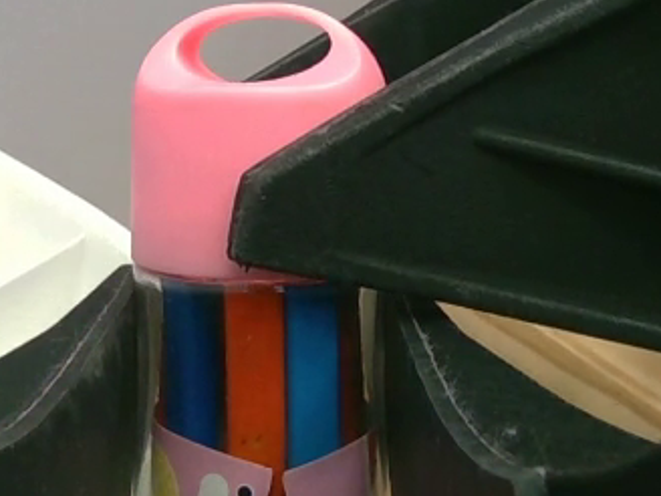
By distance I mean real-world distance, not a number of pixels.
distance from pixel x=406, y=13 to pixel x=329, y=244 is roughly 71 mm
Of pixel x=71, y=109 and pixel x=456, y=93, the camera is closer to pixel x=456, y=93.
Between pixel x=510, y=311 and pixel x=406, y=13, the greater distance from the camera belongs to pixel x=406, y=13.
Along the camera's viewing axis, pixel x=585, y=49 is 110 mm out.
Measured from the camera, pixel x=329, y=244 is 105 mm away.
In this image, the depth of pixel x=595, y=190 is roughly 116 mm.
